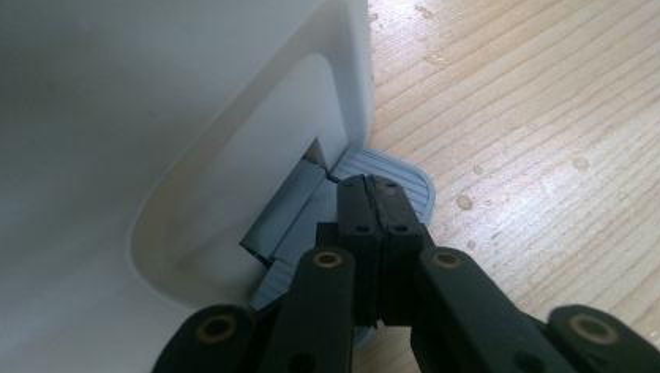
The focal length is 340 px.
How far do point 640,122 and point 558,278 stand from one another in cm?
7.5

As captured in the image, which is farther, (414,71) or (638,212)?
(414,71)

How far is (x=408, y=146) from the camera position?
0.147 m

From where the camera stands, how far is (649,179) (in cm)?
12.2

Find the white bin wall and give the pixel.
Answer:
(157, 116)

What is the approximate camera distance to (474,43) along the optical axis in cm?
16.8

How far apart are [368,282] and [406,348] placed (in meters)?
0.035

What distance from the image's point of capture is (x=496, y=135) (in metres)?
0.142

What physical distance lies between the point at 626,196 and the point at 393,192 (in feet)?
0.302

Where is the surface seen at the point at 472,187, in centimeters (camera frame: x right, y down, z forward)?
(5.6, 0.0, 13.3)

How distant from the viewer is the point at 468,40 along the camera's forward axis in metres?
0.169

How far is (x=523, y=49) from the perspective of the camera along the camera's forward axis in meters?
0.161

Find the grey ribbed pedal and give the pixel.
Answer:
(403,174)

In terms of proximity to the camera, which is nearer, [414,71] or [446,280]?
[446,280]

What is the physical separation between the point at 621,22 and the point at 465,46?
0.070 metres

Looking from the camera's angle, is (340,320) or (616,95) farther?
(616,95)

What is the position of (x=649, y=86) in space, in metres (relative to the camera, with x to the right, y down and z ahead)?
(0.132, -0.041, 0.140)

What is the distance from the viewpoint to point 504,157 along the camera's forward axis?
0.447 ft

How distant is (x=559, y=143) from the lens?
13.5cm
